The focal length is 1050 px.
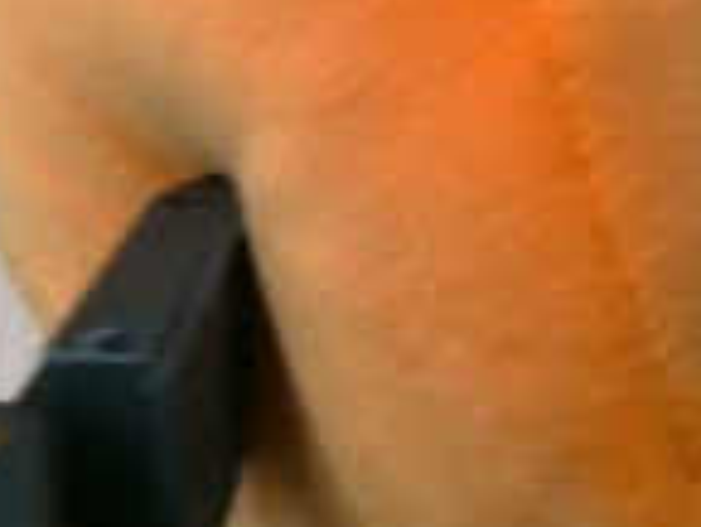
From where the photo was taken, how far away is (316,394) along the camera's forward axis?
8.1 cm

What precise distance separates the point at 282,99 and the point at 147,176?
0.02 m

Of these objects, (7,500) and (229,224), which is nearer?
(7,500)

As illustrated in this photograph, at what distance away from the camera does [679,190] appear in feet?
0.25

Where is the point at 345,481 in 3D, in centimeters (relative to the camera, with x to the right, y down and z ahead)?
(0.0, 1.6, 8.1)

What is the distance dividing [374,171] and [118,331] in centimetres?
2.1

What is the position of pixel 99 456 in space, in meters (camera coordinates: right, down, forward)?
(-0.016, 0.012, 0.071)

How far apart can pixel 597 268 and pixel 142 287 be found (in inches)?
1.28

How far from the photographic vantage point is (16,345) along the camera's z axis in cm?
20.7

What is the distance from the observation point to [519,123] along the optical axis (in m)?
0.07

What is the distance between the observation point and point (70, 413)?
0.229ft

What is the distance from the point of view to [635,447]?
0.08 meters

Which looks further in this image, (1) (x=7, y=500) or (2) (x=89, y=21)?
(2) (x=89, y=21)

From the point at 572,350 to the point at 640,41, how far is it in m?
0.02

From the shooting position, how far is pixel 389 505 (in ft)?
0.26

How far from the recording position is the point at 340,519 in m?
0.08

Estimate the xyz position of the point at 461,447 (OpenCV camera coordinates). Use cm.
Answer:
(0.8, 1.3, 7.6)

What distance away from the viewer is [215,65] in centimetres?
7.9

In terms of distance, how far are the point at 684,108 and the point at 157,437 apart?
0.04 m

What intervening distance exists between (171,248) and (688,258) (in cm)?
3.9
